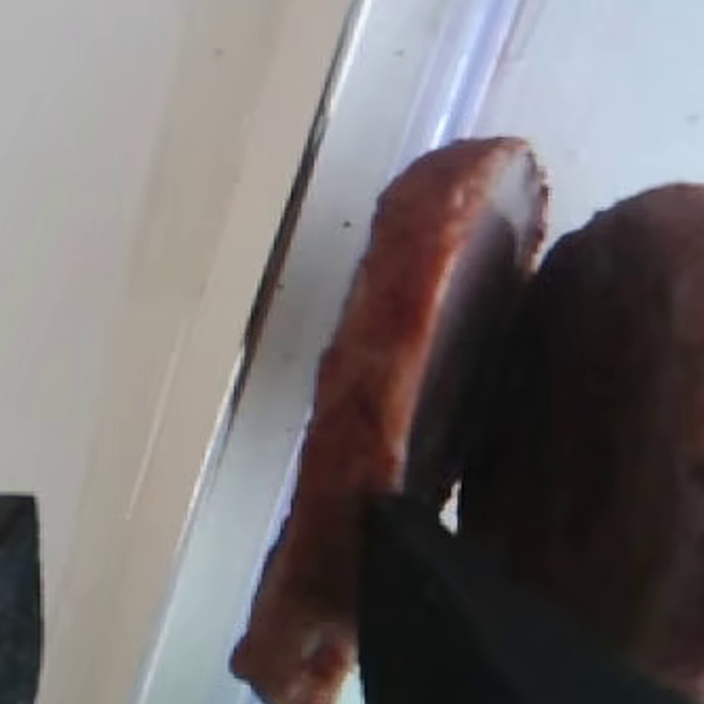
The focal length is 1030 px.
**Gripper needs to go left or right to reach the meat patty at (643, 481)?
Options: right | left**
right

